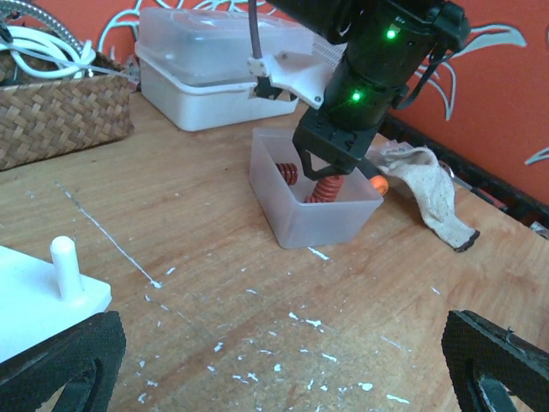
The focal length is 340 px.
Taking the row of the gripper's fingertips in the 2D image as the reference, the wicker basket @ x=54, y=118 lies above it.
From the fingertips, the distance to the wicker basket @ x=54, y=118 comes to 37 cm.
